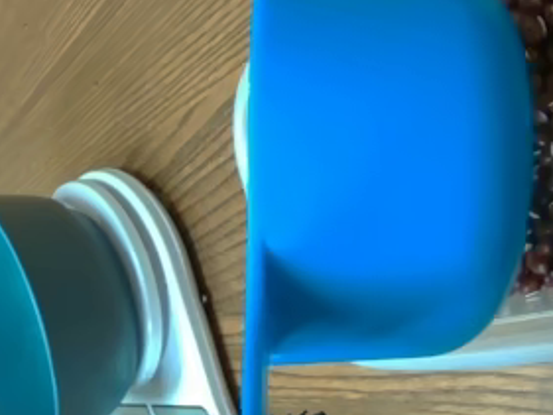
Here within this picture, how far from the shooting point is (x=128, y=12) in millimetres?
395

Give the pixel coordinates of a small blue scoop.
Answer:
[382,170]

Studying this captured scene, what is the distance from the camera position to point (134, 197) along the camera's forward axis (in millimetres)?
387

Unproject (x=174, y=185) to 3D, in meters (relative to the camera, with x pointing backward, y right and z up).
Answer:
(-0.392, -0.063, 0.013)

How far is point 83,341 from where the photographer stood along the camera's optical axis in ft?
1.089

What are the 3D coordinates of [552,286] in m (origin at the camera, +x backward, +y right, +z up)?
(-0.178, 0.077, -0.022)

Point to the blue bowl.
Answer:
[28,327]

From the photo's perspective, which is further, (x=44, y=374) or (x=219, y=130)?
(x=44, y=374)

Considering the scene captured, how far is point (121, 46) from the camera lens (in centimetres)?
40.8

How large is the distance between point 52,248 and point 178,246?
0.242ft

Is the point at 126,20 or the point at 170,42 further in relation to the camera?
the point at 126,20

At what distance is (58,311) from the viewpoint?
322 millimetres

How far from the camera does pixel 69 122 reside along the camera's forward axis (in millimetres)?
480

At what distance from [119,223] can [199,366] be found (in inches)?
3.80

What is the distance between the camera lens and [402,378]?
28.8cm

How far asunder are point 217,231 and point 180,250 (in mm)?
28

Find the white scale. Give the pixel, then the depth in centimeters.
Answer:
[160,270], 37.3 centimeters

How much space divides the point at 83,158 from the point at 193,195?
0.136 metres

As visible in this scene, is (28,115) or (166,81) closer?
(166,81)

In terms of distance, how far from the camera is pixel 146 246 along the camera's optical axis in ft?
1.223
